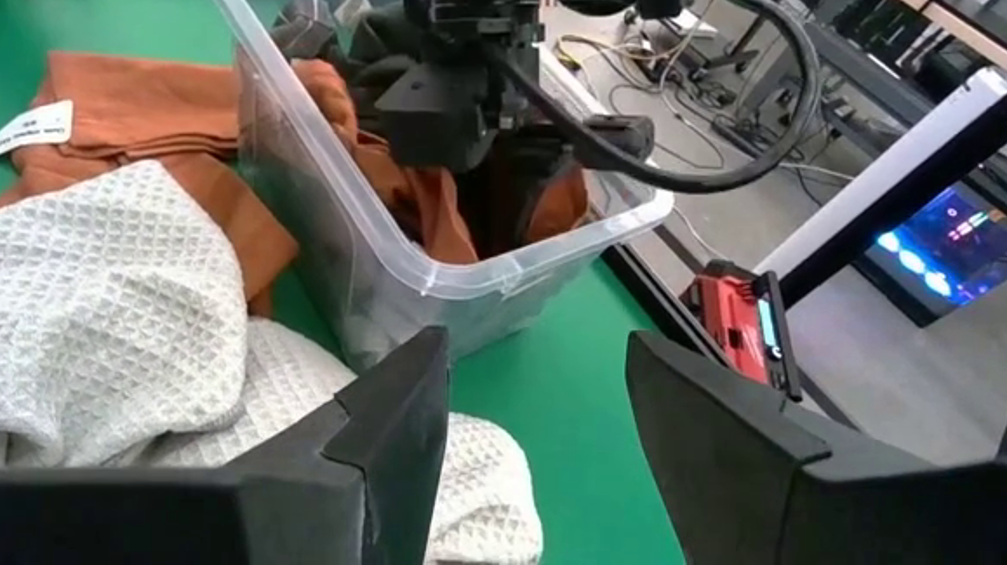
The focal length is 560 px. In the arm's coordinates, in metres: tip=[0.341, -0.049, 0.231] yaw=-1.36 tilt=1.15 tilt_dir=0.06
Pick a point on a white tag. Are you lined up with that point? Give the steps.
White tag: at (42, 124)
Spot straight below the gripper: below the image
Gap right in the image ≈ -0.239 m
Gap up in the image ≈ 0.225 m
Image right, in the arm's axes = (cos(yaw), sin(yaw)) = (cos(-1.36), sin(-1.36)) = (0.209, -0.978)
Image up, in the arm's axes = (-sin(yaw), cos(yaw)) = (0.978, 0.209)
Move = gap right × image right + gap up × image up = -0.239 × (0.209, -0.978) + 0.225 × (0.978, 0.209) = (0.170, 0.281) m
Target = tip + move = (0.341, -0.049) + (0.170, 0.281) = (0.511, 0.232) m
Length of the move = √(0.170² + 0.281²) = 0.328 m
Lined up (within 0.02 m)? 0.328 ≥ 0.02, so no
